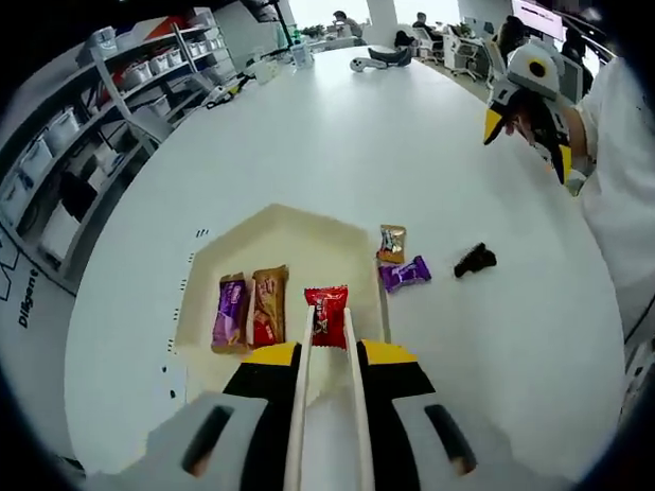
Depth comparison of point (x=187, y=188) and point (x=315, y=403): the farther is point (x=187, y=188).
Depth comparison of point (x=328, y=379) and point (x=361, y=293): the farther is point (x=361, y=293).
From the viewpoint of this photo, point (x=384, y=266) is 200mm away.
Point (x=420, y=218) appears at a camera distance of 225mm.
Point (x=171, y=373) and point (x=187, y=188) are 351mm apart.
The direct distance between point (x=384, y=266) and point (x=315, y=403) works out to 135mm.
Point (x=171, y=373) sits 178mm from the camera.
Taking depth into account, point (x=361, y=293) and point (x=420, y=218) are 106mm apart.
